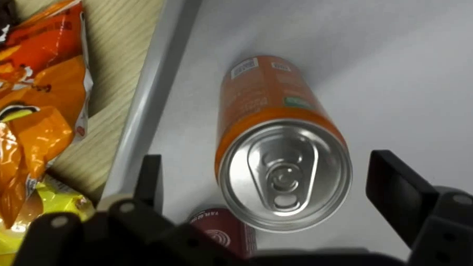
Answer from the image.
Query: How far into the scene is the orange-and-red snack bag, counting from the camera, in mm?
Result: 210
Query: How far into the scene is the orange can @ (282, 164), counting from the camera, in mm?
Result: 156
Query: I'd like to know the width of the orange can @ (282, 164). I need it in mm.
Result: 51
